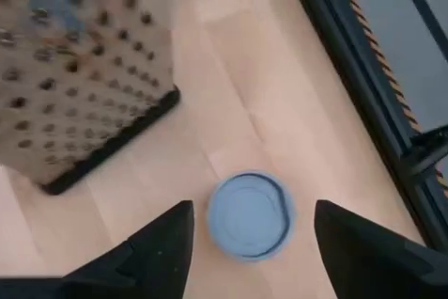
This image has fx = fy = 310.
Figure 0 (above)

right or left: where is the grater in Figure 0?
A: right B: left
B

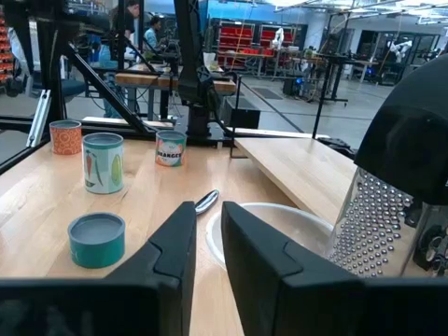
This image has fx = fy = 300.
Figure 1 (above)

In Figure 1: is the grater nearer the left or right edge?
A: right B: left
A

